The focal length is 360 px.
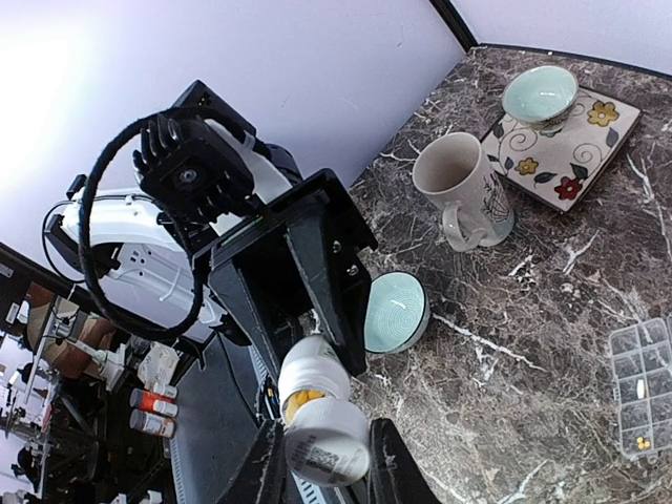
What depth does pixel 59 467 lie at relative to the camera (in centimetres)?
220.6

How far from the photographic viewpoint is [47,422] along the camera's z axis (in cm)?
236.3

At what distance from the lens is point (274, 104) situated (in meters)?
0.660

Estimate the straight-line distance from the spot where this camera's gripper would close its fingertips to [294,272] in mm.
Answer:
115

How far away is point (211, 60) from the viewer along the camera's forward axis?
57.6cm

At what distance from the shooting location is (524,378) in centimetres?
33.8

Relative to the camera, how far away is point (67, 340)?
0.794 m

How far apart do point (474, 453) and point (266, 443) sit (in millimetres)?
356

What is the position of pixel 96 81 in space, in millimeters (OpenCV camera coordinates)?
(-415, -310, 508)

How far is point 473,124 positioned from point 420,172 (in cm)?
25.4

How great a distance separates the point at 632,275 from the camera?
294mm

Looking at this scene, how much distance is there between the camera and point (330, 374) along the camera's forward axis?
0.435 feet

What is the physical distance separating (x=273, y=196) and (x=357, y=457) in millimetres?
152

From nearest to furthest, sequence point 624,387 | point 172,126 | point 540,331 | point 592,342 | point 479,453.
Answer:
point 172,126
point 624,387
point 592,342
point 479,453
point 540,331

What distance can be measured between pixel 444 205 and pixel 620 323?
23.9 centimetres

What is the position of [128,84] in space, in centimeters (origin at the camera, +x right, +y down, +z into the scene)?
(-35.8, -30.5, 53.7)

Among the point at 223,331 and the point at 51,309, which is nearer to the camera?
the point at 223,331

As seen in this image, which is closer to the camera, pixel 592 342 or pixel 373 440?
pixel 373 440

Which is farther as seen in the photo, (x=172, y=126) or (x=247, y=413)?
(x=247, y=413)

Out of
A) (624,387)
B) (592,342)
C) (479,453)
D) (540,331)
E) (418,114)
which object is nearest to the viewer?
(624,387)

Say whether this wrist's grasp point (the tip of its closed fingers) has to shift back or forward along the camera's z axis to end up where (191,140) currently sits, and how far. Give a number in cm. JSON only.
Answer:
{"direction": "forward", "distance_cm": 3.0}

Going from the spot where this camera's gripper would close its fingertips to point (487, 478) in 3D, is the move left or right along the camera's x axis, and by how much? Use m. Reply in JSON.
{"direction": "right", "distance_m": 0.173}

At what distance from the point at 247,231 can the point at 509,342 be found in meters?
0.332

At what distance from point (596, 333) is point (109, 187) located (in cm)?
79.2

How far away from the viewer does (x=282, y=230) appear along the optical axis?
0.598 feet

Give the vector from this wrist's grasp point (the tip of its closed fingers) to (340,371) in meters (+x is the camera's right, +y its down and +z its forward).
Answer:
(0.005, -0.005, 0.045)

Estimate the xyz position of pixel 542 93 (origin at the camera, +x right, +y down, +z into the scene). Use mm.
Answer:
(320, -235, 432)
